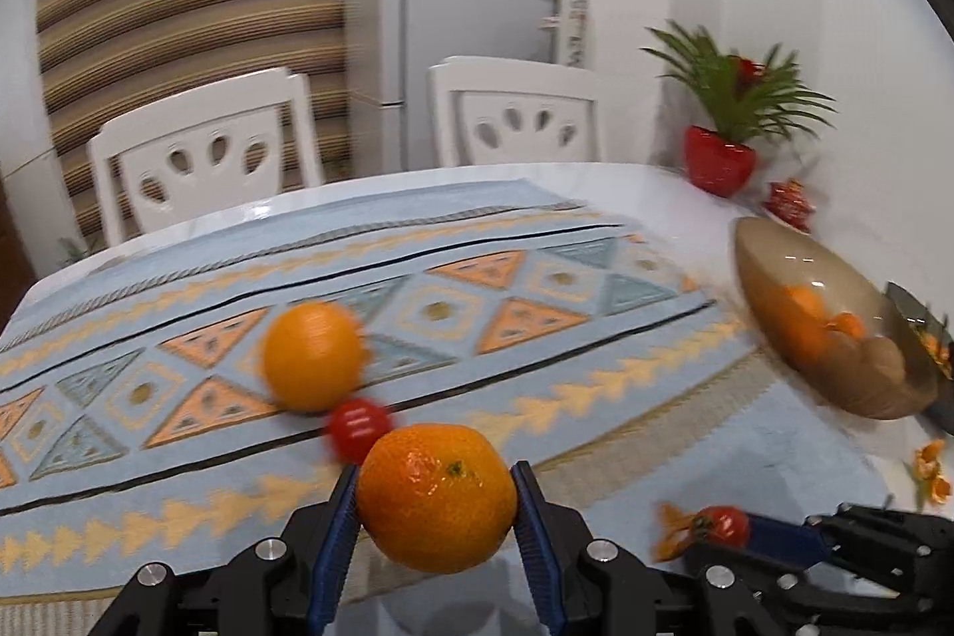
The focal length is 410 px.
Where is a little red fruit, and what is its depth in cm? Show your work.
Location: (358, 424)
Edges: (334, 451), (376, 404)
Span in pixels = sqrt((376 - 334)**2 + (451 - 404)**2) = 63 px
Physical span ~ 2.8 cm
Depth = focal length * physical span / span in pixels = 410 * 2.8 / 63 = 18.2 cm
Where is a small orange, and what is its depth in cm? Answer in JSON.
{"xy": [435, 490], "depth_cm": 9.5}
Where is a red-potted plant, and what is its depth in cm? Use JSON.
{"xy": [727, 94], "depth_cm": 44.2}
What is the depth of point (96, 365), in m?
0.225
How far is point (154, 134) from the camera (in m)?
0.442
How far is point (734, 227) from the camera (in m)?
0.281
